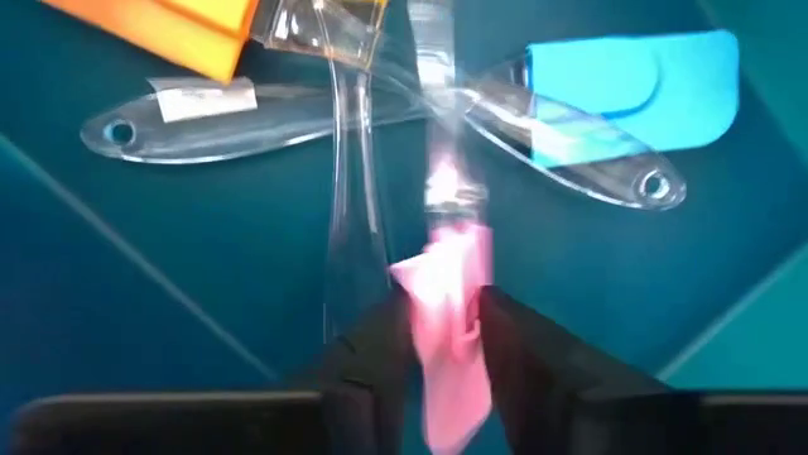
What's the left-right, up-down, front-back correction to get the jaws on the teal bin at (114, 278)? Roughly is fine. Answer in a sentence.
In the end effector's own frame, reaching the teal bin at (114, 278) takes a move of 89mm left, 6mm up and 1mm forward.
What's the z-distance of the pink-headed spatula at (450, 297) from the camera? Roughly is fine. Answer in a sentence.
The pink-headed spatula at (450, 297) lies at roughly 110mm from the camera.
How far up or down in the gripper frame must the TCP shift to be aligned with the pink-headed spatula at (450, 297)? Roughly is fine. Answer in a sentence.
In the gripper's frame, the pink-headed spatula at (450, 297) sits relative to its pointing line, up or down, at 1mm up.
